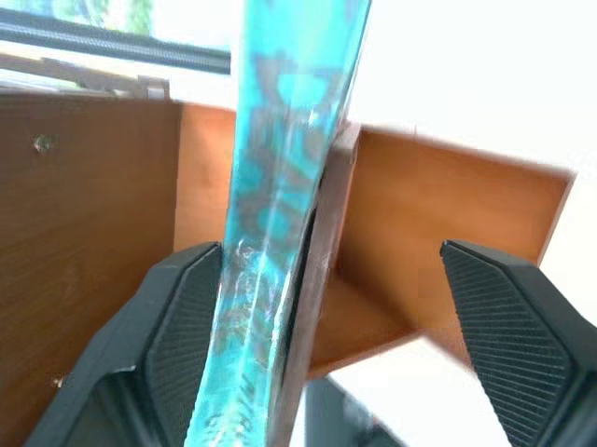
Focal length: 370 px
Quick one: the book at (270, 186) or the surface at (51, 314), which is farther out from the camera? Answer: The surface at (51, 314).
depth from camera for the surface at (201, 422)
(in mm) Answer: About 122 mm.
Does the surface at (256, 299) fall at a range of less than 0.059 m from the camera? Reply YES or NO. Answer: NO.
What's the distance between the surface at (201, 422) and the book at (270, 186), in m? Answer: About 0.086 m.
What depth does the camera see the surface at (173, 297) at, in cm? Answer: About 7.0 cm.
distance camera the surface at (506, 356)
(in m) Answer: About 0.075 m.
